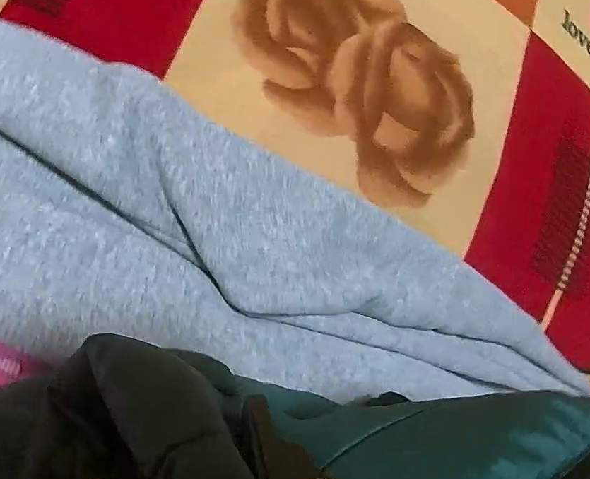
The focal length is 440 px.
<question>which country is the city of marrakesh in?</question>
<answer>morocco</answer>
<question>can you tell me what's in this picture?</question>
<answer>a close-up of a pale blue-grey piece of fabric and some dark green padded material lying on a red and cream patterned cloth with brown roses.</answer>
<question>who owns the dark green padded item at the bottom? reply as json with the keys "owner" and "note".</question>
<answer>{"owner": null, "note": "can't tell who owns it from the photo"}</answer>
<question>Need the closer of the checked blanket seen at x=353, y=56 and the grey sweatshirt seen at x=107, y=213 to the camera.</question>
<answer>grey sweatshirt</answer>
<question>Could you estimate how far the spot at pixel x=6, y=350 is from the camera, in m?</question>
<answer>0.136</answer>
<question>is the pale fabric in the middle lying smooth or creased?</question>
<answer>it's creased, with a few folds running across it.</answer>
<question>How far into the scene is the spot at pixel x=309, y=89, counting from the camera, in m?</question>
<answer>0.305</answer>
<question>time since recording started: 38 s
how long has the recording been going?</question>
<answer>38 seconds</answer>
